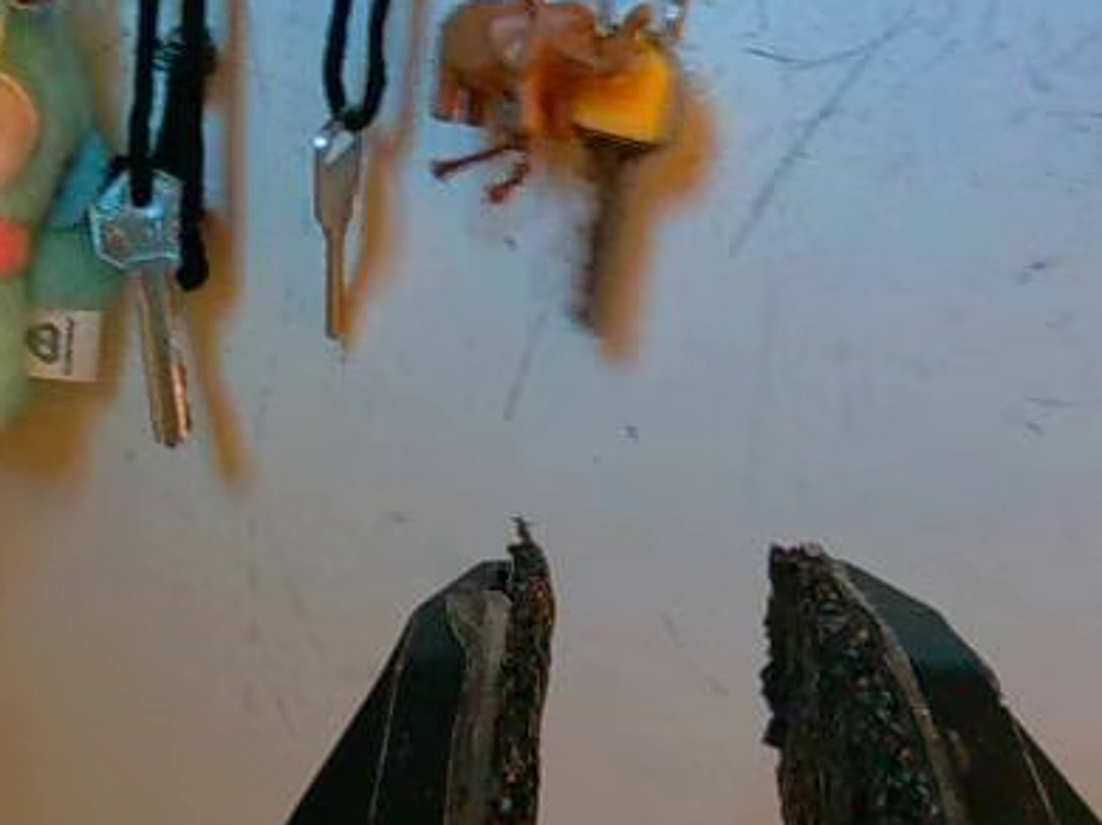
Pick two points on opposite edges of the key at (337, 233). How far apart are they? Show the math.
Actual span ≈ 4.0 cm
Edges: (337, 122), (337, 340)
Span in the image = 340 - 122 = 218 px
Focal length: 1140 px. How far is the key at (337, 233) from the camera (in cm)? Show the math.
Distance from the camera = focal length × actual span / span in the image = 1140 × 4.0 / 218 = 20.9 cm
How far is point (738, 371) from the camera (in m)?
0.19
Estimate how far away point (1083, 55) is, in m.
0.16
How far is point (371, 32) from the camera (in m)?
0.20
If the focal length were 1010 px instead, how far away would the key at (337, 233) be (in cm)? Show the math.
Distance from the camera = focal length × actual span / span in the image = 1010 × 4.0 / 218 = 18.5 cm
